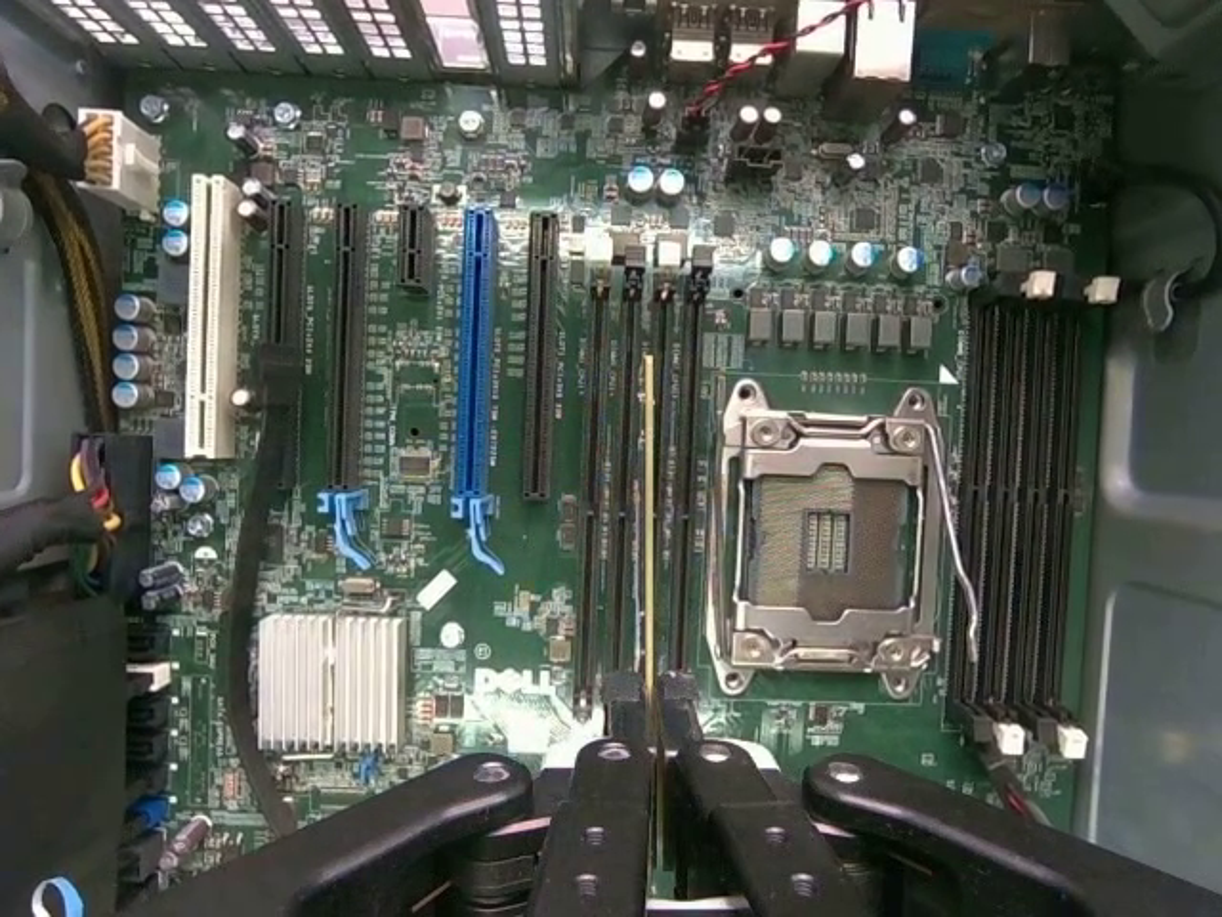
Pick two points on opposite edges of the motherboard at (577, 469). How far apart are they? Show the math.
True size ≈ 30.3 cm
Opposite edges: (159, 471), (1093, 468)
Size in the image = √((1093 - 159)² + (471 - 468)²) = 934 px
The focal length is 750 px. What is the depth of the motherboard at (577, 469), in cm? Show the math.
Depth = focal length · true size / size in the image = 750 · 30.3 / 934 = 24.3 cm
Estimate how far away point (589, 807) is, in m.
0.09
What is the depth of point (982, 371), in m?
0.24
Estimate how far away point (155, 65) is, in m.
0.24
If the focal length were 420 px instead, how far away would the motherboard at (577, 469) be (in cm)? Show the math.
Depth = focal length · true size / size in the image = 420 · 30.3 / 934 = 13.6 cm
